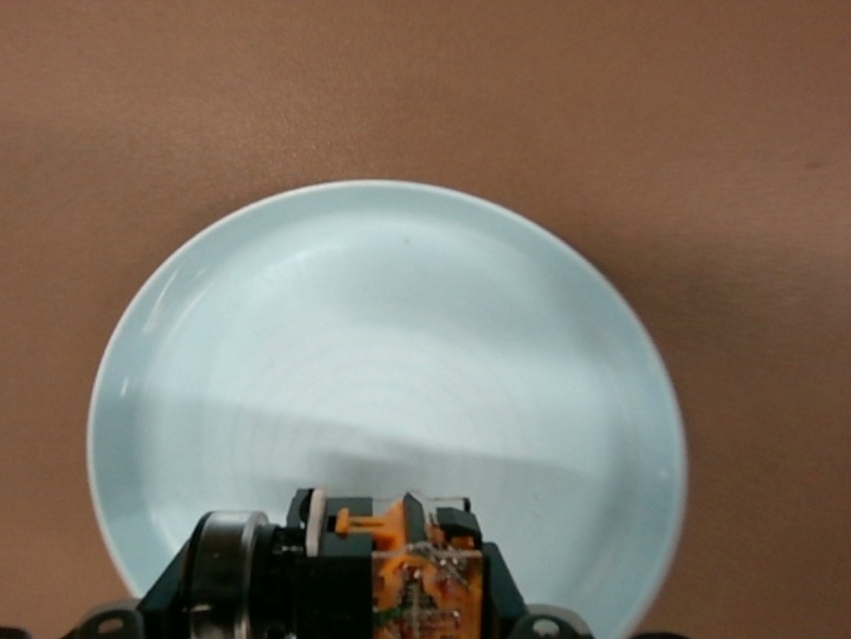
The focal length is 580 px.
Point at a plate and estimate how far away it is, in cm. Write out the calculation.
Position in the image: (381, 339)
Edge pixels: (99, 370), (681, 431)
Apparent size = sqrt((681 - 99)^2 + (431 - 370)^2) = 585 px
True size ≈ 17.3 cm
Distance = focal length * true size / apparent size = 580 * 17.3 / 585 = 17.2 cm
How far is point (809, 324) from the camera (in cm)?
17.0
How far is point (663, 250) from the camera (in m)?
0.169
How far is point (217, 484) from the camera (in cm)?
19.6
